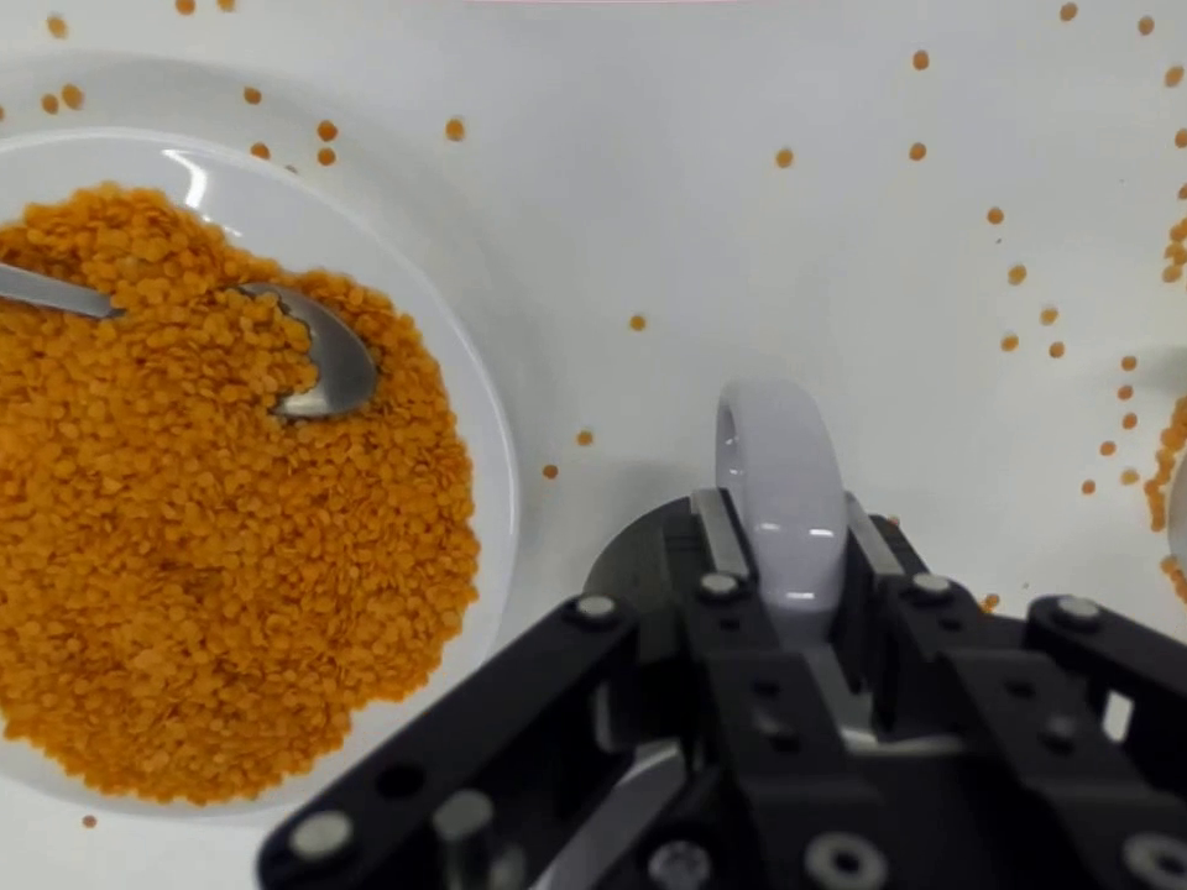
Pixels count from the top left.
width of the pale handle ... 20 millimetres.
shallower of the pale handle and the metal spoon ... The pale handle.
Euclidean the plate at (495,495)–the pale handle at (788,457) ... 98 millimetres.
